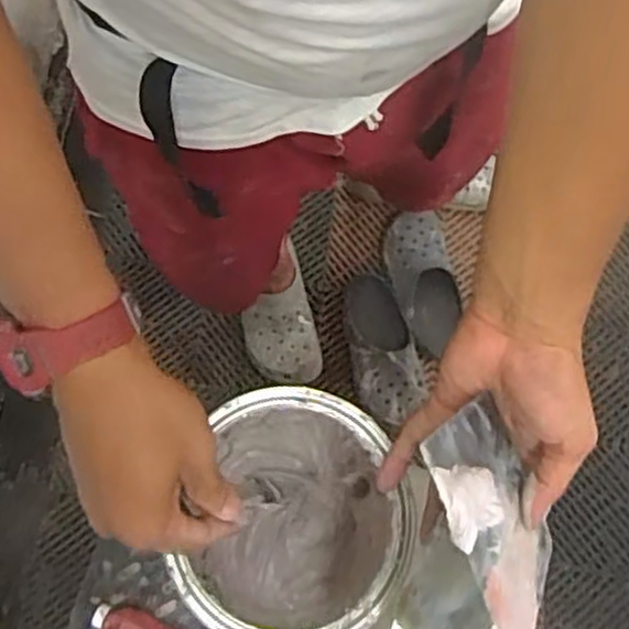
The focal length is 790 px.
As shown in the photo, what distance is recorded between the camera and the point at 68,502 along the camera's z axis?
52.32 inches

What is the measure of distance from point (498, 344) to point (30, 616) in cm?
107.5

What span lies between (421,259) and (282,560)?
75.3 centimetres

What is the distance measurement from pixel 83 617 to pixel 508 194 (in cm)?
52.2

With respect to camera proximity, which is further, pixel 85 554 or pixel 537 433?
pixel 85 554

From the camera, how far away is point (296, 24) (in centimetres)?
38.1

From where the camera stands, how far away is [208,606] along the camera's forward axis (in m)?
0.52

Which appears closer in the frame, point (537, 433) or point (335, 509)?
point (537, 433)

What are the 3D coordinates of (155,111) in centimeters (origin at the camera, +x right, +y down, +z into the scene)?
(-10.2, -13.1, 49.8)

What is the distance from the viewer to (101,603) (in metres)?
0.69

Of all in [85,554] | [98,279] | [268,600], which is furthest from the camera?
[85,554]

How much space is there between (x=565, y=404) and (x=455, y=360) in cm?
6.6

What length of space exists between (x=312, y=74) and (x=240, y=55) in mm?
41

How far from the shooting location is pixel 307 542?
2.339ft

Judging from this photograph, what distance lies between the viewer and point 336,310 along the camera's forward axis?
1.38 m

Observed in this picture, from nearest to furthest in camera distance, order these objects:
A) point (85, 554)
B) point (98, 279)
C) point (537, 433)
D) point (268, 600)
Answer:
1. point (98, 279)
2. point (537, 433)
3. point (268, 600)
4. point (85, 554)

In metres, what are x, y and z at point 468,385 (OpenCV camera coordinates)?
(0.093, 0.042, 0.491)

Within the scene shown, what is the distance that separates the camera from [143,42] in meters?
0.46

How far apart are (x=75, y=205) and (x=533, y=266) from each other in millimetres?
248

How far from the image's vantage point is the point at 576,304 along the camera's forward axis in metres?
0.46

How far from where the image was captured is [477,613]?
1.747 ft

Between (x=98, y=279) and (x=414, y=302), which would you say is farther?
(x=414, y=302)

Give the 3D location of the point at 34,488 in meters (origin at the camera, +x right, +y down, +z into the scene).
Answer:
(-0.533, 0.328, 1.525)
